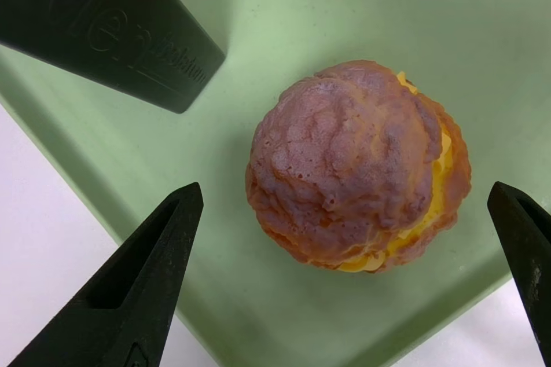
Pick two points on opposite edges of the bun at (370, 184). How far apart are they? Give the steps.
Actual size ~ 6.9 cm
Opposite edges: (276, 104), (433, 237)
Apparent size = sqrt((433 - 276)**2 + (237 - 104)**2) = 206 px
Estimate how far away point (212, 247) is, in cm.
16.8
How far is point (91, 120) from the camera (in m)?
0.165
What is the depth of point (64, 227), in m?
0.172
